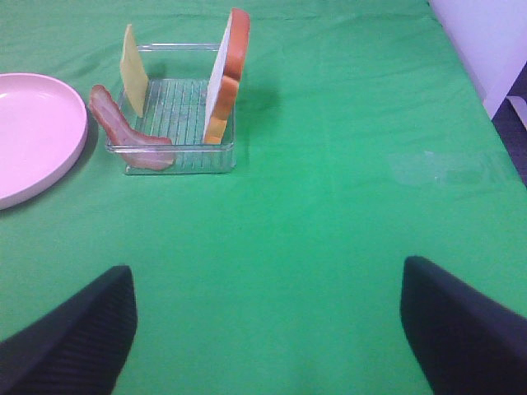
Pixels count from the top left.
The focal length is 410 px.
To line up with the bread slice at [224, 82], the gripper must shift left.
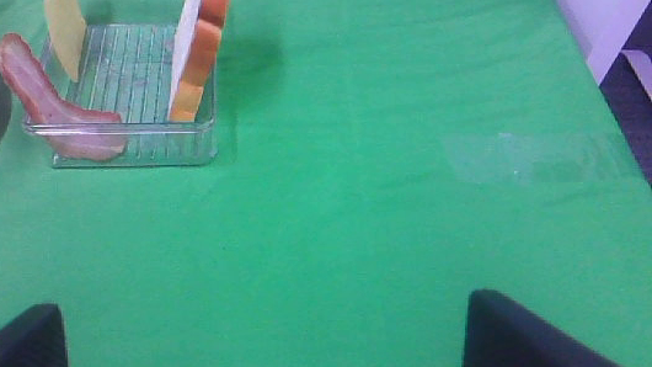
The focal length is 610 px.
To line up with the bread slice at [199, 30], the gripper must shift left.
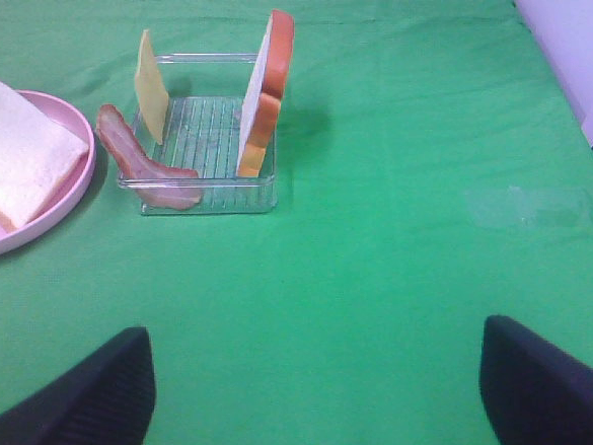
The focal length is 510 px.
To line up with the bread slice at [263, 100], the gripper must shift left.
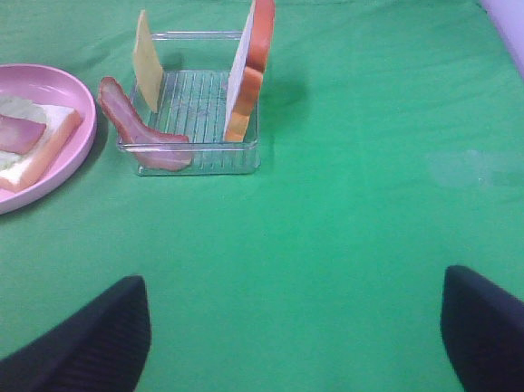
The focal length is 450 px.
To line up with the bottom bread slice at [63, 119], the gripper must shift left.
